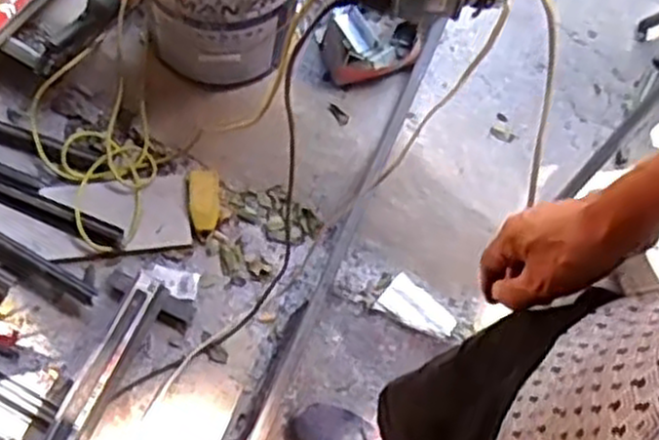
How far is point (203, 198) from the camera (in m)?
1.370
